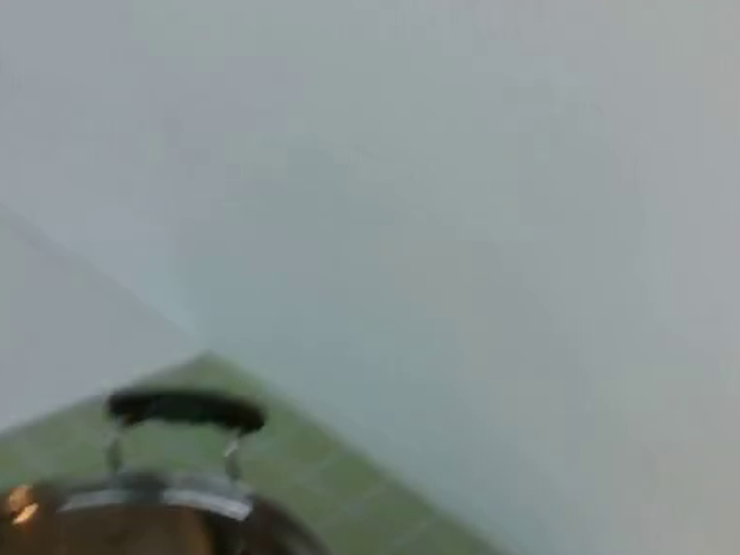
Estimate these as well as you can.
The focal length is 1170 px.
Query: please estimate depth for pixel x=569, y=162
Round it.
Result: about 51cm
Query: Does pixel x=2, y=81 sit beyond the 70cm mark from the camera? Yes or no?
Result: yes
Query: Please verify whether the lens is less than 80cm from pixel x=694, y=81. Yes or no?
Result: yes
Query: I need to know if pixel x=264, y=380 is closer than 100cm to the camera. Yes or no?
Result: yes
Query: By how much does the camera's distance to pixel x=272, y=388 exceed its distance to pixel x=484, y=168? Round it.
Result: about 25cm
